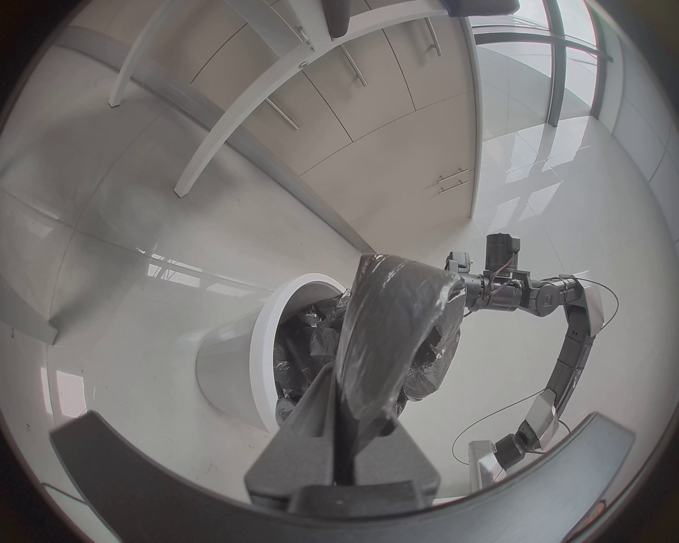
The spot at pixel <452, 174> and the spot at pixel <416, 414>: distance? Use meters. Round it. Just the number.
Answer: 1.22
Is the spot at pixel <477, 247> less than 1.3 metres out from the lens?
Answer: Yes.
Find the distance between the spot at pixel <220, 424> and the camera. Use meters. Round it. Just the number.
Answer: 0.24
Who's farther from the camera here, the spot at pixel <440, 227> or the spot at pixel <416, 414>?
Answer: spot at pixel <440, 227>
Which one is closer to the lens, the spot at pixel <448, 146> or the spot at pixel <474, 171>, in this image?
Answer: spot at pixel <448, 146>
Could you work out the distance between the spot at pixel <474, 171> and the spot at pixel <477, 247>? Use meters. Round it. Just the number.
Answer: 0.46
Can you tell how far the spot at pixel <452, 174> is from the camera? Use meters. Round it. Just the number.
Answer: 0.67
